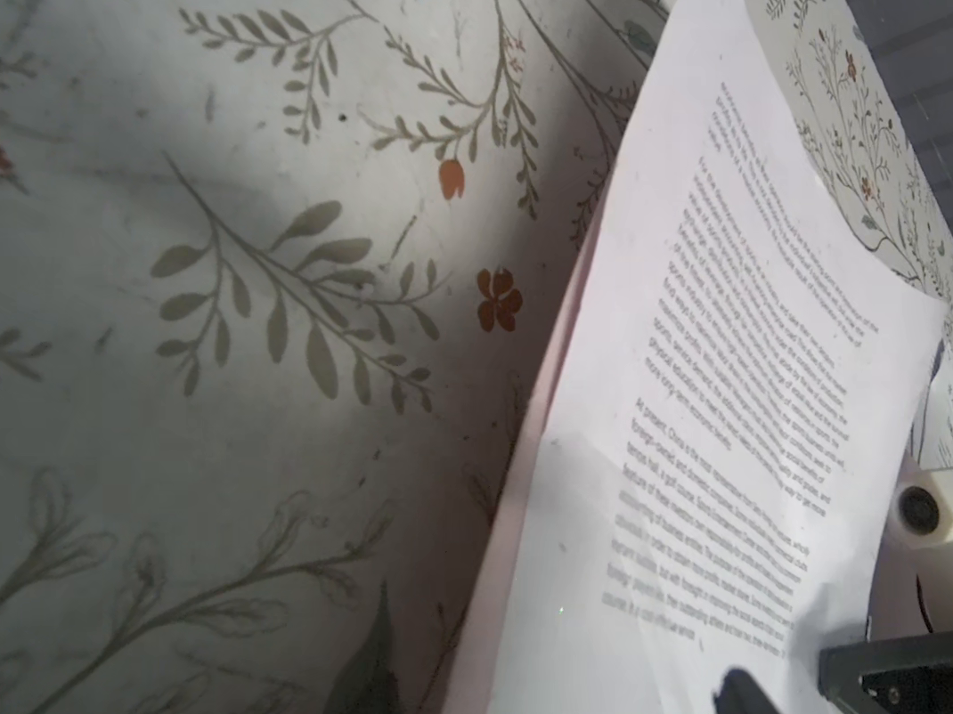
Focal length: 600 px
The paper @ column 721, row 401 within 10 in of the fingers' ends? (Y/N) Y
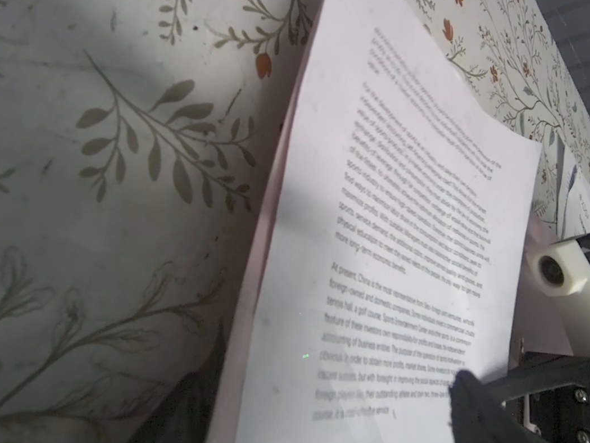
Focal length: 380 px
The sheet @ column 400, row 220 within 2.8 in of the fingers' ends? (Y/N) N
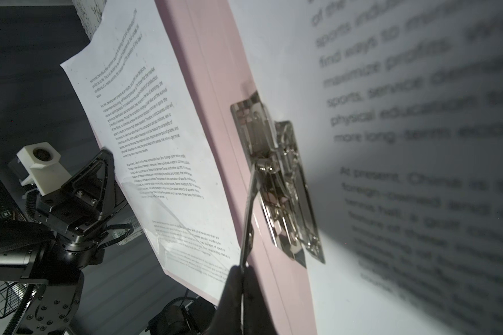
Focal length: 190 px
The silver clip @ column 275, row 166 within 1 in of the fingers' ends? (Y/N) N
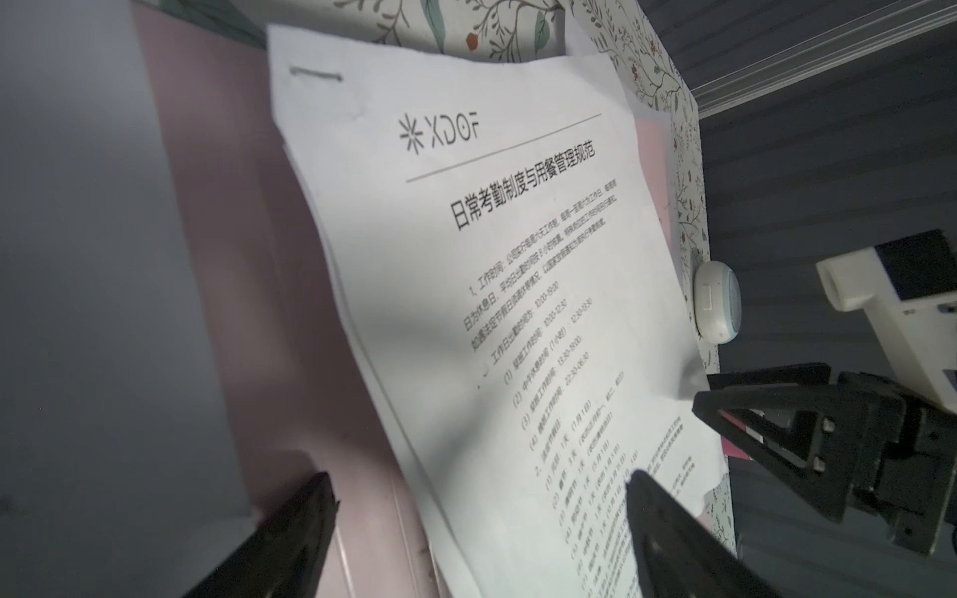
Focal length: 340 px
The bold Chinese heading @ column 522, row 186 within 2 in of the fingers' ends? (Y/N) N
